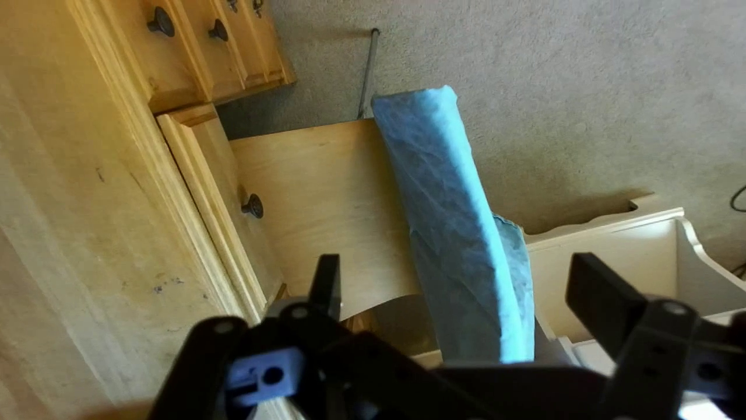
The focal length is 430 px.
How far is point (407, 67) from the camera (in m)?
1.065
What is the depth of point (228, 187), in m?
0.495
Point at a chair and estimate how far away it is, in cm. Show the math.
Position in the image: (327, 198)
Edges: (302, 129), (357, 312)
Apparent size = sqrt((357 - 302)^2 + (312 - 129)^2) = 191 px
Physical size ≈ 37.6 cm
Distance from the camera = focal length * physical size / apparent size = 430 * 37.6 / 191 = 84.6 cm
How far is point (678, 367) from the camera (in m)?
0.086
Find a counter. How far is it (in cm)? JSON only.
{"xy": [87, 146], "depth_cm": 39.7}
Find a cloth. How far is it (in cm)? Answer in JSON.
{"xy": [446, 192], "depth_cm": 41.3}
